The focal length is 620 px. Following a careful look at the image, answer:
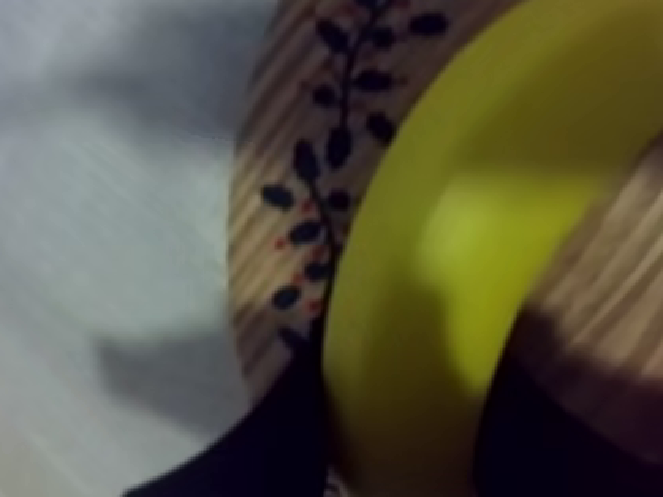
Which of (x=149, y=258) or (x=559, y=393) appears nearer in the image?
(x=559, y=393)

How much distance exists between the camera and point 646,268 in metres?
0.130

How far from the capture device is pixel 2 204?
17.5 centimetres

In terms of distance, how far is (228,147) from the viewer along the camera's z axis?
0.148m

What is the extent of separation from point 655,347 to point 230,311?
0.347 ft

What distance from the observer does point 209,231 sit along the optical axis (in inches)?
6.17

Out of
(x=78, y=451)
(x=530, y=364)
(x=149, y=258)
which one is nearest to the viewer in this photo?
(x=530, y=364)

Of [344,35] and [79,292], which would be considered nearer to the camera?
[344,35]

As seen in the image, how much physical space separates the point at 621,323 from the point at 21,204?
173mm

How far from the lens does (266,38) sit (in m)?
0.126

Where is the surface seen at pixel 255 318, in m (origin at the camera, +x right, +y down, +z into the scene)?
(-0.018, 0.017, 0.147)

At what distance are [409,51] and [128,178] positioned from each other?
0.083 metres

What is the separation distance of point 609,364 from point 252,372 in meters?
0.090

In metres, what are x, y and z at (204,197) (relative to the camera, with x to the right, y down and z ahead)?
(-0.032, -0.013, 0.154)

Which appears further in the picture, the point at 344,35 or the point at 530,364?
the point at 530,364

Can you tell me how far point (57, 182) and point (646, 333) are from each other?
165 mm

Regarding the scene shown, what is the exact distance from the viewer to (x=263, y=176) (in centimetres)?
13.5

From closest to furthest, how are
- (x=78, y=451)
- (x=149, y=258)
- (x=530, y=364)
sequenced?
(x=530, y=364)
(x=149, y=258)
(x=78, y=451)

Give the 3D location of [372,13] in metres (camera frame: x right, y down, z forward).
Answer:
(0.008, -0.049, 0.120)

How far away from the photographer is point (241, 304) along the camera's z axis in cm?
14.7

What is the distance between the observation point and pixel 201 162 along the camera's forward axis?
5.97 inches

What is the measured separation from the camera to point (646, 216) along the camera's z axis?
4.97 inches

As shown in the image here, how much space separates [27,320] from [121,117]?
0.080 metres
